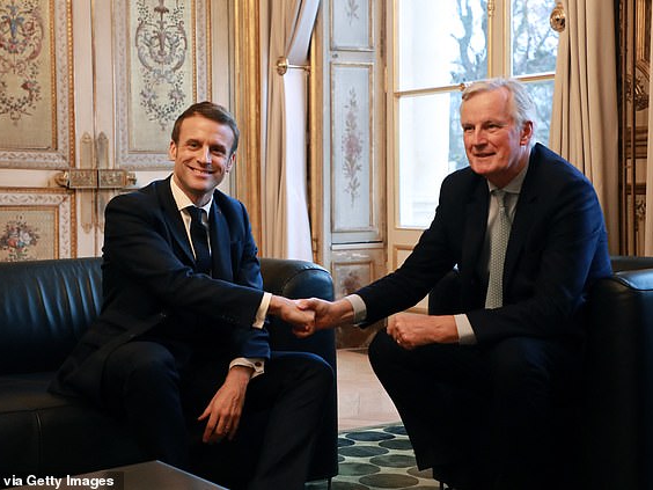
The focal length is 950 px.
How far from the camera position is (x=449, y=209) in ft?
8.90

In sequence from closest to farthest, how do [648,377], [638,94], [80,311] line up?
[648,377], [80,311], [638,94]

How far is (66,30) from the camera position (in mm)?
5041

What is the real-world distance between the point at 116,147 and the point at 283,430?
320cm

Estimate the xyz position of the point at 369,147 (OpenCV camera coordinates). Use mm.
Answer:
(249, -559, 5482)

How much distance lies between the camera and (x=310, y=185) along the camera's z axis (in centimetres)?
550

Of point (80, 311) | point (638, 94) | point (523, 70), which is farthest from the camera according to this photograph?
point (523, 70)

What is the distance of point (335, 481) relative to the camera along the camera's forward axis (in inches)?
111

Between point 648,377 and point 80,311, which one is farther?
point 80,311

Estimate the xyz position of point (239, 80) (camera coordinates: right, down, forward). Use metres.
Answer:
(-0.51, -0.96, 5.56)

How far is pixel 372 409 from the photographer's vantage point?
3.96 m

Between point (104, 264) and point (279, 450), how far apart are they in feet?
2.28

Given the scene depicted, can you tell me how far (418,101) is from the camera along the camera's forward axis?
533 cm

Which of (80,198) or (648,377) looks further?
(80,198)

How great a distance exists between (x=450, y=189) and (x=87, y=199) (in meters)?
2.89

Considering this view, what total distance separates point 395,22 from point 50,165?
2.07 meters

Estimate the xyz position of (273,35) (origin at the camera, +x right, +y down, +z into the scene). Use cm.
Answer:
(-30, -120, 546)

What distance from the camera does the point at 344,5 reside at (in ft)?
17.7

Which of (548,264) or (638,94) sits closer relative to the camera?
(548,264)

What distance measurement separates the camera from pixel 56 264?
291 centimetres

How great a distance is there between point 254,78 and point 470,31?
4.23 ft

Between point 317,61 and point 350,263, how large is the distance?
1155 mm

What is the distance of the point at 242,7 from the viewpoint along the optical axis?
18.0 feet
